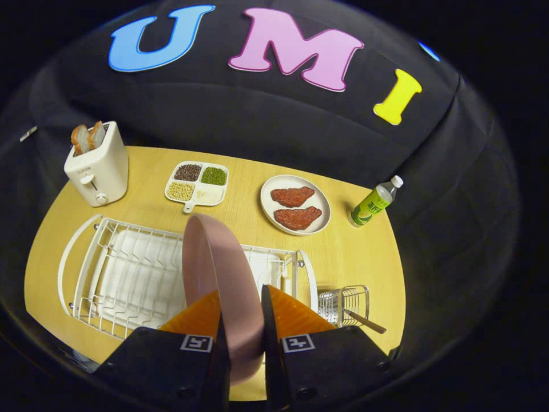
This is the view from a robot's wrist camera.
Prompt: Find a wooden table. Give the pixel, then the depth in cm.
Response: (354,257), 45 cm

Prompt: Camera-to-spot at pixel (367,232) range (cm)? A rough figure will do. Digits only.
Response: 52

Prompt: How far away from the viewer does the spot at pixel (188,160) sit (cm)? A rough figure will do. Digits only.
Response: 49

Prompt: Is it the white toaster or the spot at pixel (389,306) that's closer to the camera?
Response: white toaster

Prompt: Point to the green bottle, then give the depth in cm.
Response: (374,203), 44 cm

